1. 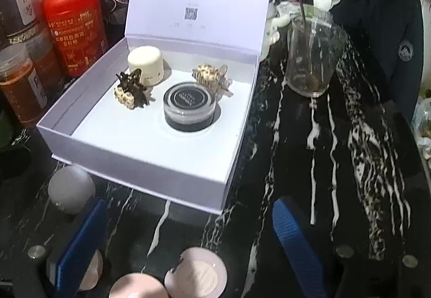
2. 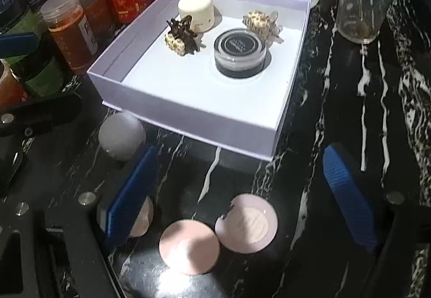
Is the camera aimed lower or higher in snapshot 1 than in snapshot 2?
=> higher
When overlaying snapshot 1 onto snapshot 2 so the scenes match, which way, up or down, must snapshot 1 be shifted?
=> up
